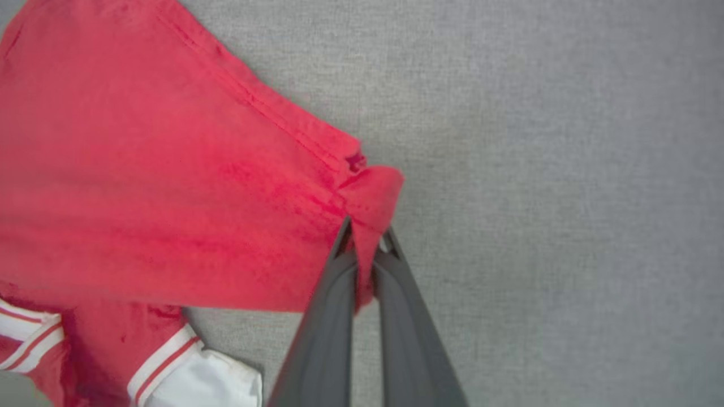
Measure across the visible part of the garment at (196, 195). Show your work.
Actual span ≈ 18.3 cm
Opposite edges: (191, 305), (205, 30)
Span in pixels = √((205 − 191)² + (305 − 30)²) = 275 px
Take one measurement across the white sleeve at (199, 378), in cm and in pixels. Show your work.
Actual span ≈ 6.2 cm
Opposite edges: (164, 378), (261, 378)
Span in pixels = 261 − 164 = 97 px
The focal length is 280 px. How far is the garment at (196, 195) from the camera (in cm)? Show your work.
Depth = focal length × actual span / span in pixels = 280 × 18.3 / 275 = 18.6 cm
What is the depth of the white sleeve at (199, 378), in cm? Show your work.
Depth = focal length × actual span / span in pixels = 280 × 6.2 / 97 = 17.9 cm
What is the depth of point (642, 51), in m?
0.170
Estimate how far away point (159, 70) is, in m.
0.184
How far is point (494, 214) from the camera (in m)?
0.168
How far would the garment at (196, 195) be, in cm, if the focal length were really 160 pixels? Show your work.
Depth = focal length × actual span / span in pixels = 160 × 18.3 / 275 = 10.6 cm
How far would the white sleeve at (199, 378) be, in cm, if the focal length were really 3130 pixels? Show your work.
Depth = focal length × actual span / span in pixels = 3130 × 6.2 / 97 = 200.1 cm
